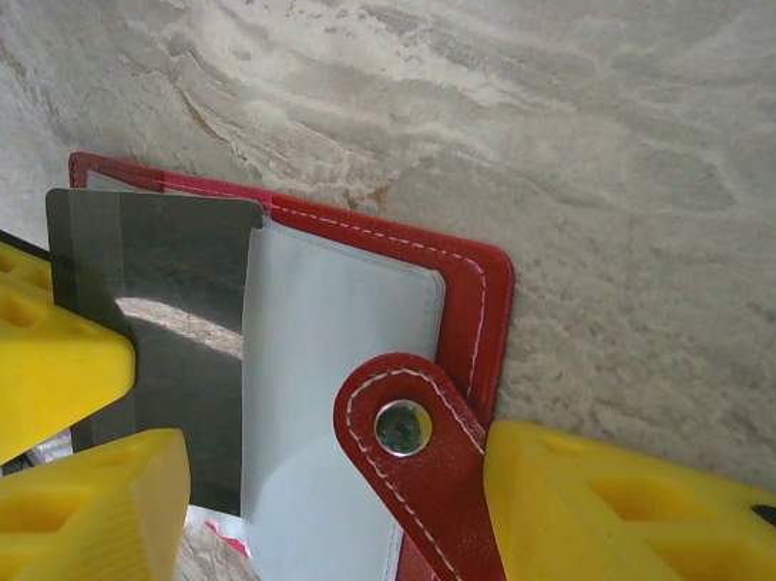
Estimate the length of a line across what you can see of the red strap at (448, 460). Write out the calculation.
Physical size ~ 2.2 cm
Edge pixels: (387, 506), (484, 433)
Size in pixels = sqrt((484 - 387)**2 + (506 - 433)**2) = 121 px
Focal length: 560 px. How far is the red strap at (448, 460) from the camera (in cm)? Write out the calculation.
Depth = focal length * physical size / size in pixels = 560 * 2.2 / 121 = 10.2 cm
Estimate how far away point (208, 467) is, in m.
0.15
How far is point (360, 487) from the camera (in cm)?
11.6
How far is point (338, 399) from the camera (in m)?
0.10
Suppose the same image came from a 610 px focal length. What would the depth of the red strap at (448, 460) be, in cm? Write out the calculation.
Depth = focal length * physical size / size in pixels = 610 * 2.2 / 121 = 11.1 cm
